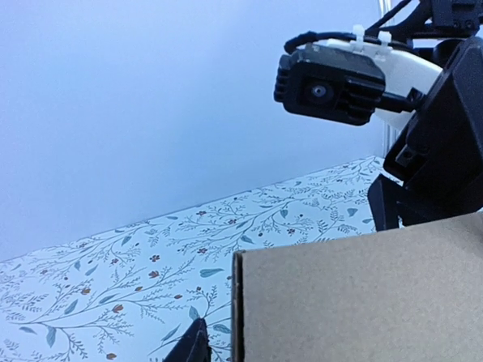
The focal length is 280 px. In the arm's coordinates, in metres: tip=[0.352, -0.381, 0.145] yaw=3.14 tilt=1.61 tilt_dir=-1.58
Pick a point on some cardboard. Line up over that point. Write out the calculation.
Cardboard: at (411, 307)
Going straight down, the gripper lands at: (258, 333)
Gap right in the picture ≈ 0.037 m
Gap up in the picture ≈ -0.028 m (as if seen from straight overhead; perspective puts the point's pixel above the landing spot)
Picture right, in the arm's axes = (cos(yaw), sin(yaw)) = (cos(3.14), sin(3.14)) = (-1.000, 0.002)
Picture up, in the arm's axes = (-sin(yaw), cos(yaw)) = (-0.002, -1.000)
Move = gap right × picture right + gap up × picture up = 0.037 × (-1.000, 0.002) + (-0.028) × (-0.002, -1.000) = (-0.037, 0.028) m
Goal = tip + move = (0.352, -0.381) + (-0.037, 0.028) = (0.315, -0.353) m
Length of the move = √((-0.037)² + 0.028²) = 0.046 m
Lined up to begin with (within 0.02 m)? 0.046 ≥ 0.02, so no
